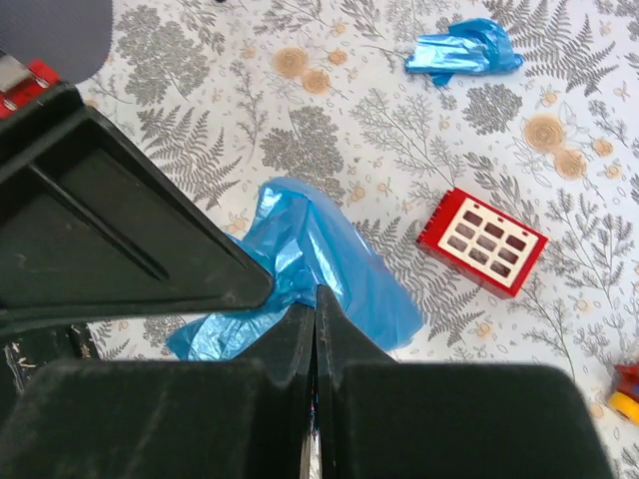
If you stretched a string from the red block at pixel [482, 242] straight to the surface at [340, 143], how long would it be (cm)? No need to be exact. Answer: 18 centimetres.
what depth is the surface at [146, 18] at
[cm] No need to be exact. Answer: 49 centimetres.
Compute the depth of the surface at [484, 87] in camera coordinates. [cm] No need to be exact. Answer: 42 centimetres.
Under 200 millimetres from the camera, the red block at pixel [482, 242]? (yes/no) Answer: No.
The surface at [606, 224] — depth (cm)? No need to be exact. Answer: 38 centimetres.
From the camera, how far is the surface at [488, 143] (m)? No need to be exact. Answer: 0.41 metres.
